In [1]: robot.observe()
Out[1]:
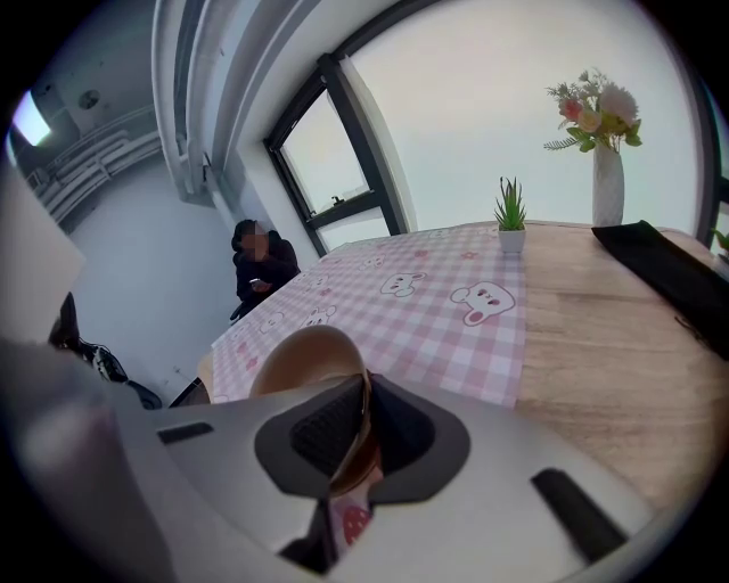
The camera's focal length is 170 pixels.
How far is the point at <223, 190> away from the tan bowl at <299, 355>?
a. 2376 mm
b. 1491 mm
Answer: a
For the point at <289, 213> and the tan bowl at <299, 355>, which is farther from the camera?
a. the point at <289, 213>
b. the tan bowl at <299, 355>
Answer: a
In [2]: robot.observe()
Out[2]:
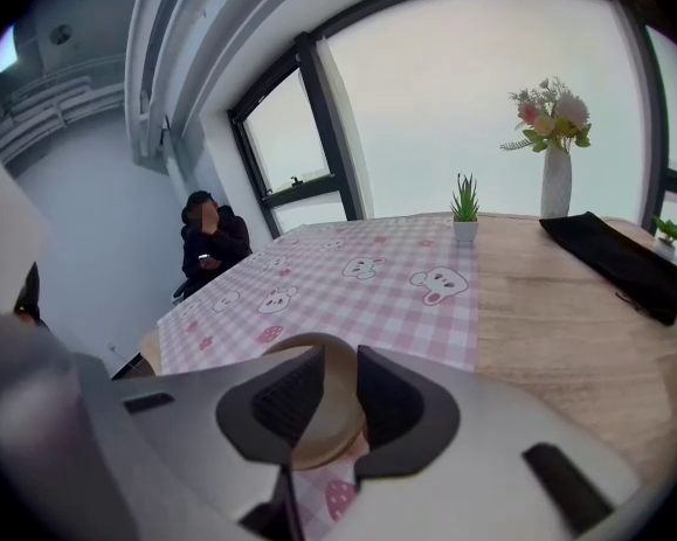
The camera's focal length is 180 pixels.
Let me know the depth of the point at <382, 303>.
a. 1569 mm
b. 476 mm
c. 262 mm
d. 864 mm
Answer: c
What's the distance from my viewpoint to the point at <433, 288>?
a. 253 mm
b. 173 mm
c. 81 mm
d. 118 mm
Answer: a
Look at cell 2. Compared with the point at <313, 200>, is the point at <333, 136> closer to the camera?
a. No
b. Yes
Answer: b
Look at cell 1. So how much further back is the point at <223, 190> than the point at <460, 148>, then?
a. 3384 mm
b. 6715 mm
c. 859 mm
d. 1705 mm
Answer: c
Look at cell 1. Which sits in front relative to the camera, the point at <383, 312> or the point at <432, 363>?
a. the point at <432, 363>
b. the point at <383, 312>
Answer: a
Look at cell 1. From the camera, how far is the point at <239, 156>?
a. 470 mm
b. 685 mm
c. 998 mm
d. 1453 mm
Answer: c
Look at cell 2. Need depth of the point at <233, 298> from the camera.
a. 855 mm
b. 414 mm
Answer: b
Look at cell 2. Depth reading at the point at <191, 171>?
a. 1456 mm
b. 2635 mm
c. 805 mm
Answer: a
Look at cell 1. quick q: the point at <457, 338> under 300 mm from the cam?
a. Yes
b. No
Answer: a
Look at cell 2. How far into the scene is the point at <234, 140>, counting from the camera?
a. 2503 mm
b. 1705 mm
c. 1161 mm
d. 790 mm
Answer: c
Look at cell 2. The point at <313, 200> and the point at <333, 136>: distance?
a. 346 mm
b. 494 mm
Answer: b
